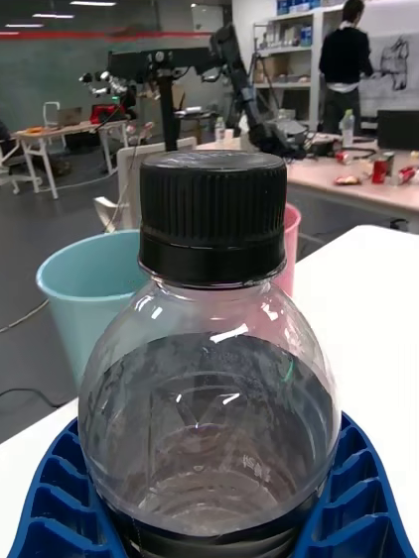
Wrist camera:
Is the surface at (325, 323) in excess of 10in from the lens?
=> yes
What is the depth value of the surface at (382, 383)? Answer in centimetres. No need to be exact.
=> 52cm
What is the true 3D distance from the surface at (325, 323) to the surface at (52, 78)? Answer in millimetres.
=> 7226mm
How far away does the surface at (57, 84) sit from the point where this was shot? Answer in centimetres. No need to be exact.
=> 648cm
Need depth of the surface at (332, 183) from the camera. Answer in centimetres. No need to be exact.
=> 171cm
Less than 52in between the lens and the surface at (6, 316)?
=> no
